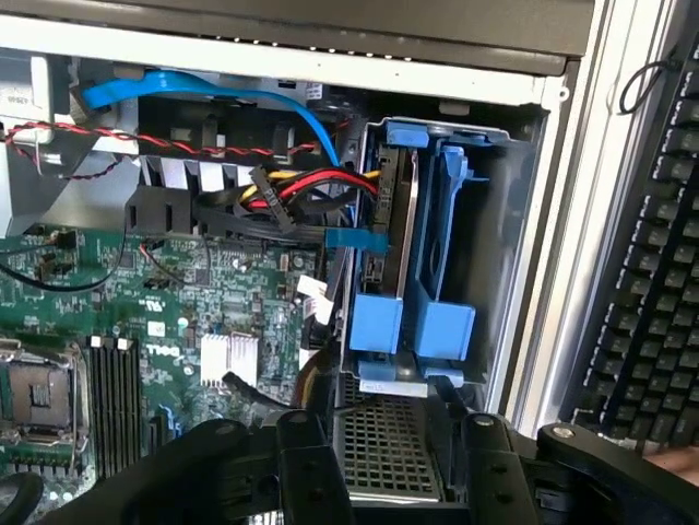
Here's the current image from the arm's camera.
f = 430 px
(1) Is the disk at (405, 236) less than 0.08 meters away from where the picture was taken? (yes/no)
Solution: No
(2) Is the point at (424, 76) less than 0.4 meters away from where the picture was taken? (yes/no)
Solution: Yes
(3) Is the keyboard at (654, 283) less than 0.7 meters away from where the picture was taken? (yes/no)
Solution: Yes
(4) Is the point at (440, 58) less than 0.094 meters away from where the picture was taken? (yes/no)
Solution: No
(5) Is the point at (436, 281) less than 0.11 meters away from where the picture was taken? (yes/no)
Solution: No
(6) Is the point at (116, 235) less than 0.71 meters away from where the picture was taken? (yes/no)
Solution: Yes
